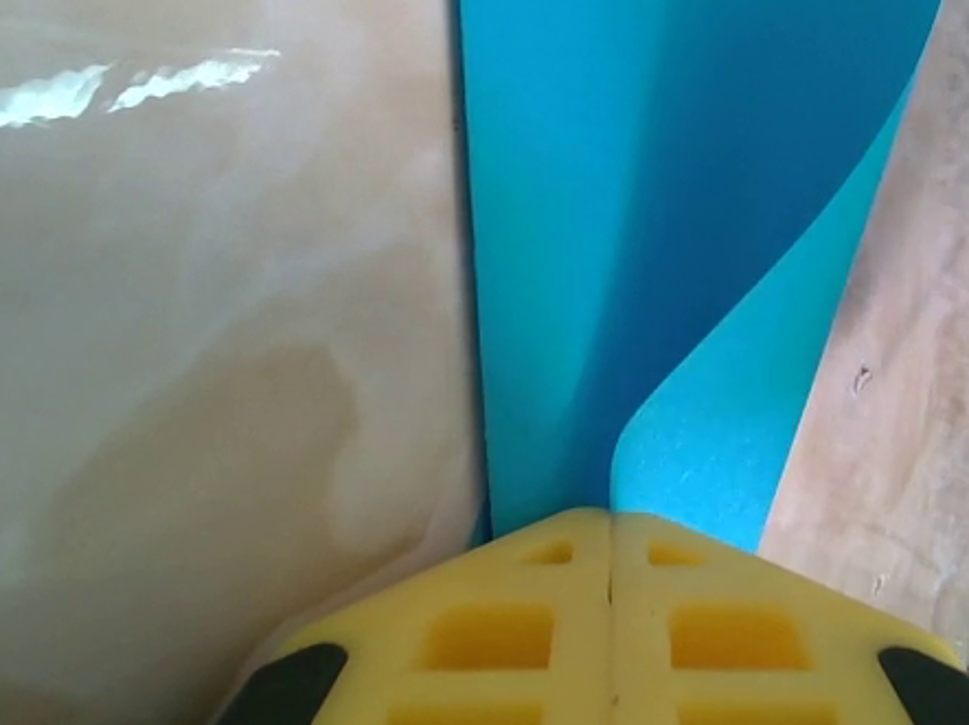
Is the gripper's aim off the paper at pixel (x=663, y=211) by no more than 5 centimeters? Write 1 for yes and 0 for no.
1

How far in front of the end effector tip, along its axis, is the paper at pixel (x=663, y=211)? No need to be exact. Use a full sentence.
The axial distance from the jaws to the paper at pixel (x=663, y=211) is 0.02 meters.

